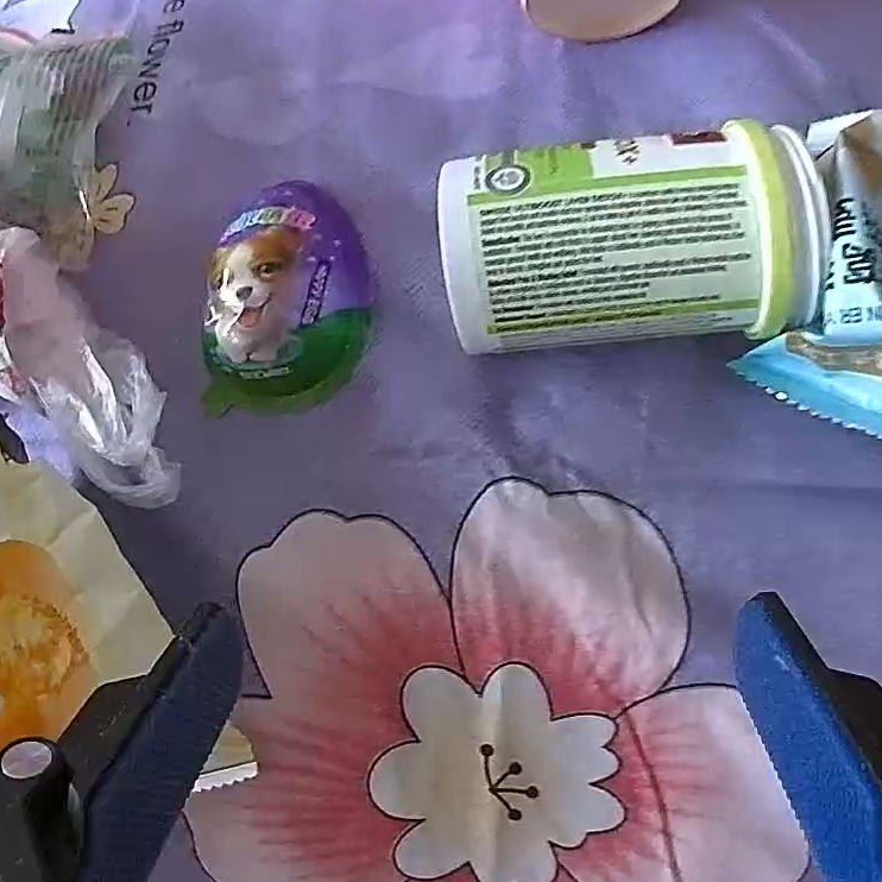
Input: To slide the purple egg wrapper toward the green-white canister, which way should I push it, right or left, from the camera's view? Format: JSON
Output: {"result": "right"}
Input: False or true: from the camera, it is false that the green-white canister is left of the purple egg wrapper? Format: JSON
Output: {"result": "true"}
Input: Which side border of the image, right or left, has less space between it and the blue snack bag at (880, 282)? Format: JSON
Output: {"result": "right"}
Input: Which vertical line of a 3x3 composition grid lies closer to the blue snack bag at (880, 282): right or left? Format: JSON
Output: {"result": "right"}
